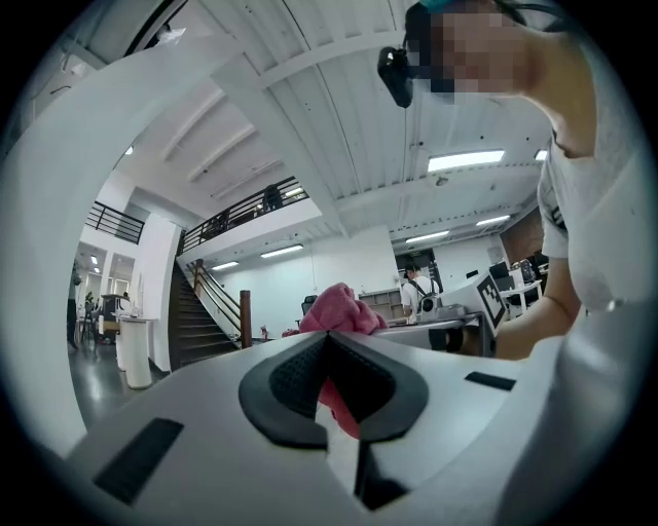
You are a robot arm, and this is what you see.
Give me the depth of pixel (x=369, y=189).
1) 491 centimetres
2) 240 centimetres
2
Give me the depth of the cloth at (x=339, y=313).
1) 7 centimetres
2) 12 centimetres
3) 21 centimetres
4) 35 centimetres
2
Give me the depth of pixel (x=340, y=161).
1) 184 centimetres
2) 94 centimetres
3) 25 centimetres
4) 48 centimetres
1
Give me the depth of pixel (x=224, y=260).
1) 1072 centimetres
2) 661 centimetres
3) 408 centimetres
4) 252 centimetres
3
